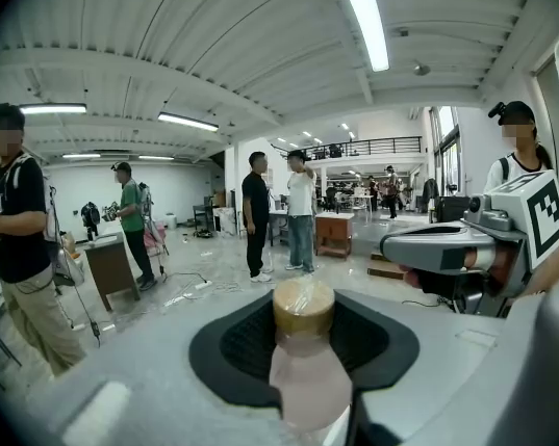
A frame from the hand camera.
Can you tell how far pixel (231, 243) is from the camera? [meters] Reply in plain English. Approximately 3.68 meters.
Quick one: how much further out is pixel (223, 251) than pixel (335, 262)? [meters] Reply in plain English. Depth difference is 0.71 meters.
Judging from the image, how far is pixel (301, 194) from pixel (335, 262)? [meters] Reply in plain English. About 1.34 meters.
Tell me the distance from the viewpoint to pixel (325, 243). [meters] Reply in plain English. I'd say 2.95 meters.
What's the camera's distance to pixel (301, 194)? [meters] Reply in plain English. Pixel (301, 194) sits about 1.93 meters away.
